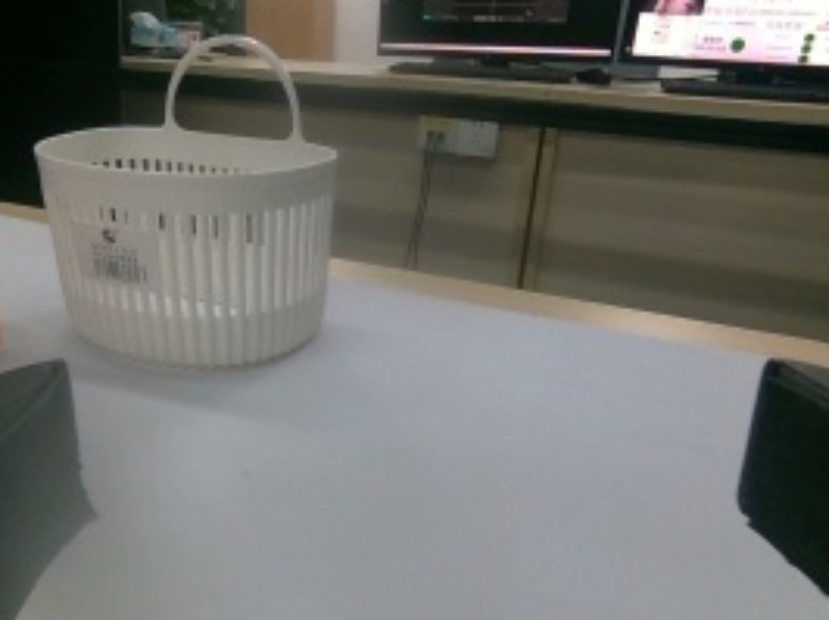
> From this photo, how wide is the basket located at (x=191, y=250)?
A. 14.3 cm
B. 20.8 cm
A
